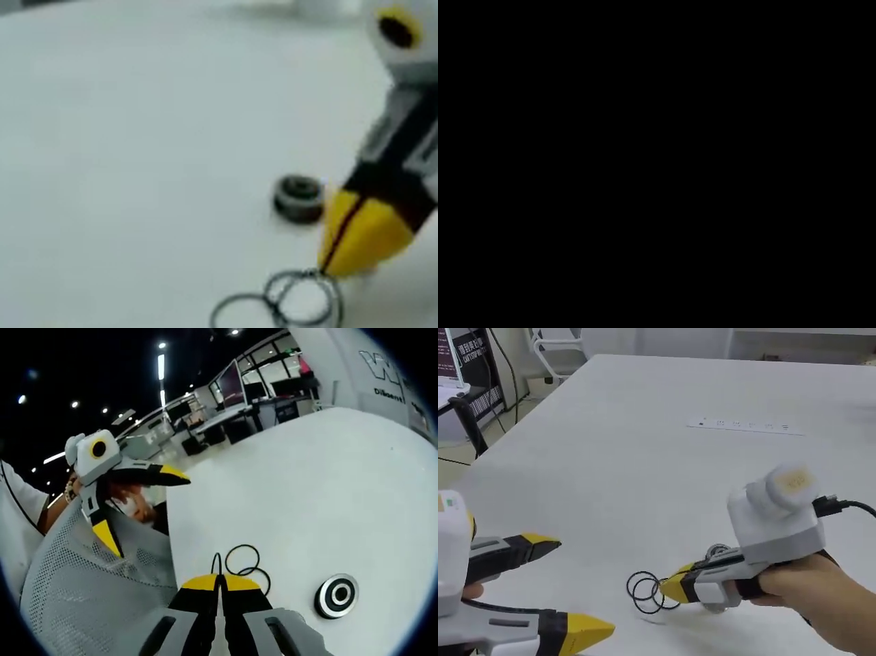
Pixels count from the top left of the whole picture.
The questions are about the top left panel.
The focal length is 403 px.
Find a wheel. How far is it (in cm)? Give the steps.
Location: (299, 194)
Opposite edges: (298, 174), (298, 223)
Apparent span = 223 - 174 = 49 px
Real span ≈ 3.9 cm
Depth = focal length · real span / apparent span = 403 · 3.9 / 49 = 32.1 cm
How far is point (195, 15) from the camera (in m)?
0.894
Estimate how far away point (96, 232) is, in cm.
27.4
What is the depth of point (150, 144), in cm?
38.4
